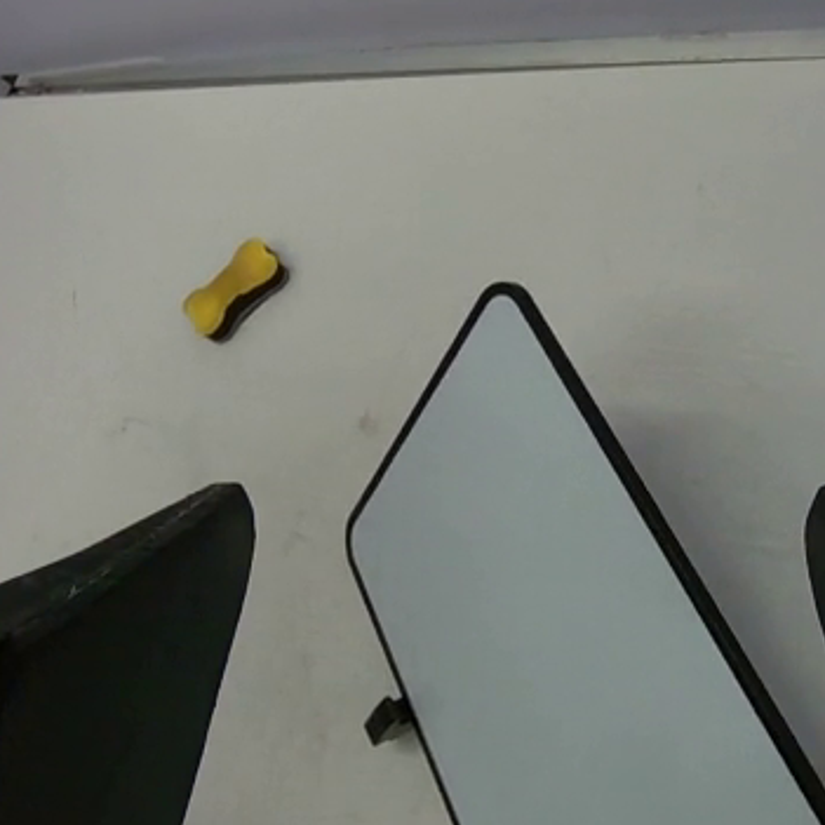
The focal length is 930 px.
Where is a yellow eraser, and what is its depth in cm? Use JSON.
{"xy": [255, 273], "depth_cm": 61.8}
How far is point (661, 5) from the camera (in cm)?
59.2
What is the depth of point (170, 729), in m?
0.116
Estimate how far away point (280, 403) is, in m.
0.588
